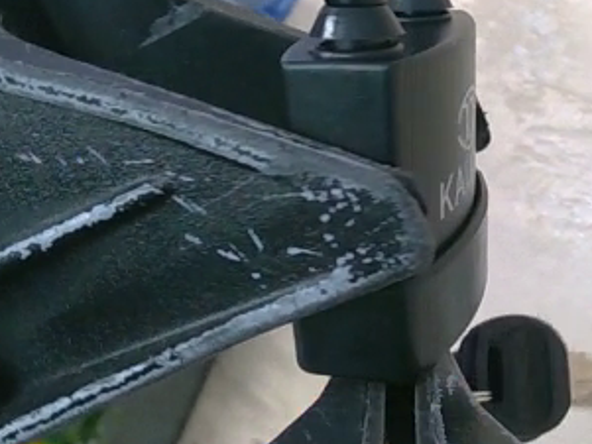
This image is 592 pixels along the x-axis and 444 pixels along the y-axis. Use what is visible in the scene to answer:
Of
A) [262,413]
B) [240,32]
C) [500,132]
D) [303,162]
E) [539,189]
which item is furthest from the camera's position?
[262,413]

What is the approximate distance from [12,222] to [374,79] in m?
0.054

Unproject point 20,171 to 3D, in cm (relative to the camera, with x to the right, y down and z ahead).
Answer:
(-3.6, -0.7, 11.0)

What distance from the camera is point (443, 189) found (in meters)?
0.107

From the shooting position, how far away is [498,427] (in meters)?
0.093

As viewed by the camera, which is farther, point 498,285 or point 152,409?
point 152,409

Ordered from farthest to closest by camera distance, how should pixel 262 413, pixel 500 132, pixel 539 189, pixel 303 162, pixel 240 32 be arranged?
pixel 262 413 > pixel 500 132 > pixel 539 189 > pixel 240 32 > pixel 303 162

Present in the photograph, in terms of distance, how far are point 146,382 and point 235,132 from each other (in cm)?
3.7

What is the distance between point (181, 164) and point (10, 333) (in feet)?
0.130

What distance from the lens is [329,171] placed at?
0.321 feet

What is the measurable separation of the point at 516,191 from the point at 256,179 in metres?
0.255

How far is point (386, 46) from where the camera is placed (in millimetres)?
99

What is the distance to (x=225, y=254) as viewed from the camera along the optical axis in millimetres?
106

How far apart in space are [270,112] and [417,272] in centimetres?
7.4

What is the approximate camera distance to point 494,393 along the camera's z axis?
169 millimetres

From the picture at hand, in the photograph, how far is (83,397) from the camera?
111 millimetres

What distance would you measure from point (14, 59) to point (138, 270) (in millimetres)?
31

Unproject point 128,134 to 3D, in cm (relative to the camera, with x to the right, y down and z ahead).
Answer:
(-2.1, -1.1, 10.4)

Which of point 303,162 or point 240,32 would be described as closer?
point 303,162

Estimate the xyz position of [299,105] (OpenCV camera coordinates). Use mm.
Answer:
(1, -15, 100)

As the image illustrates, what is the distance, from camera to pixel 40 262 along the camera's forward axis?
115 mm

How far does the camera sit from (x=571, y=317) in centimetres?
29.5

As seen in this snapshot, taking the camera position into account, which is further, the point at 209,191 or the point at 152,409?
the point at 152,409
